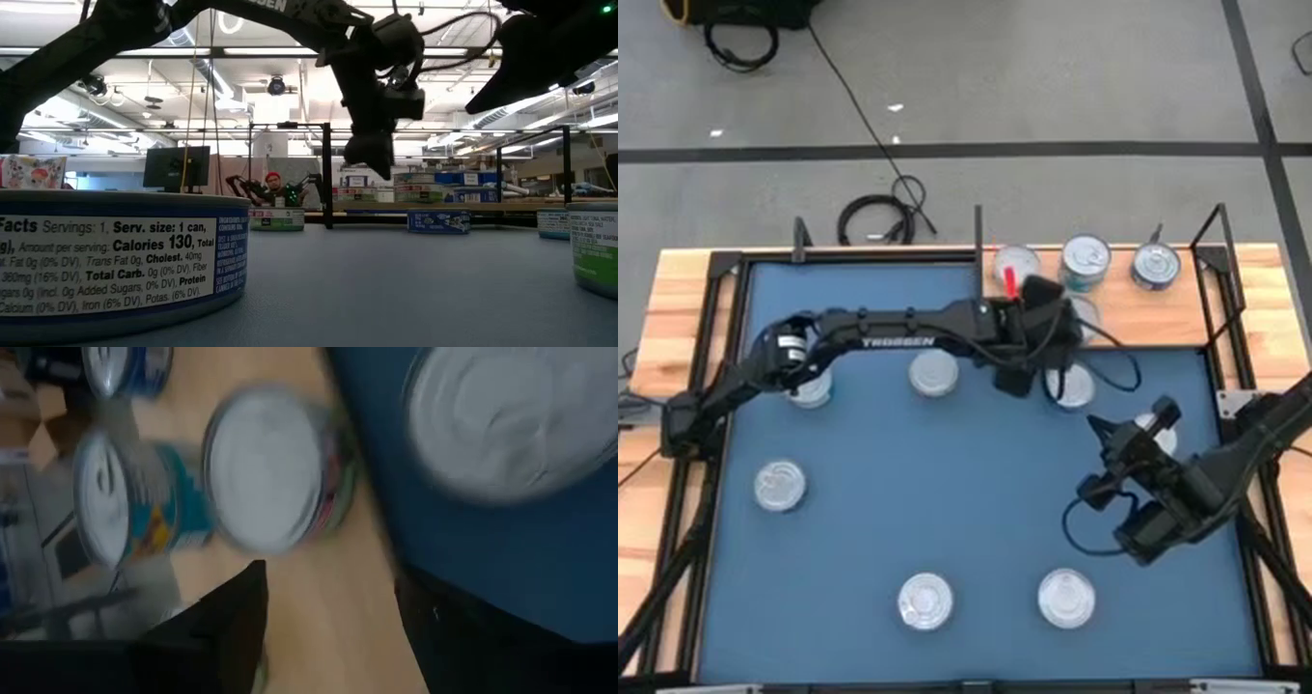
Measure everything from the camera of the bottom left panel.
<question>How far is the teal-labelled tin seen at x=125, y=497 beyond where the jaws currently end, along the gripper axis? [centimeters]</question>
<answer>Around 6.9 centimeters to go.</answer>
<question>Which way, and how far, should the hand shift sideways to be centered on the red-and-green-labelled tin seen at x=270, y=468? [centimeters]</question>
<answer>Roughly 2.9 centimeters to the left.</answer>
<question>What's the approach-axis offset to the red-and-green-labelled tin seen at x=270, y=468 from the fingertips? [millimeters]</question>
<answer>About 48 millimeters along the axis.</answer>
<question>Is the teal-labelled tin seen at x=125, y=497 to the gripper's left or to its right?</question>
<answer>That's left.</answer>
